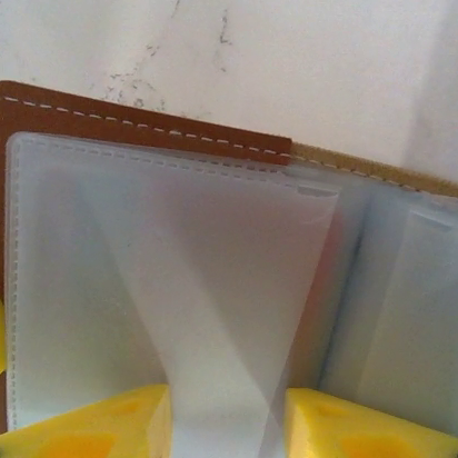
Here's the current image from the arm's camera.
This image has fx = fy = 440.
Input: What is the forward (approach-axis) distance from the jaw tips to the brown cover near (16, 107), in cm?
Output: 1.1 cm
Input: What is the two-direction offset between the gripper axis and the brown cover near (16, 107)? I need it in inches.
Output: 1.5 in to the left and 2.4 in up
